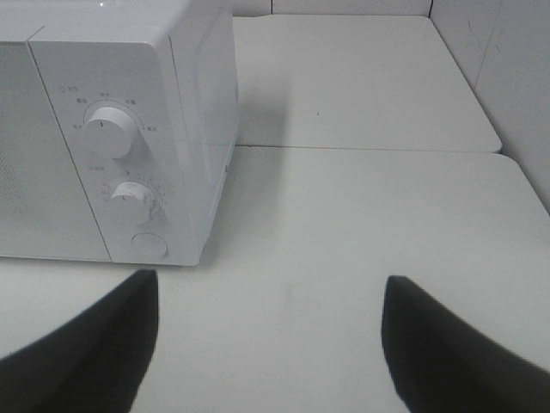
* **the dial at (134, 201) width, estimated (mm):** 38
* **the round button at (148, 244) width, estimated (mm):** 35
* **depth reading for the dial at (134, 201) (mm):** 373
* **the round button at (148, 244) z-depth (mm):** 432
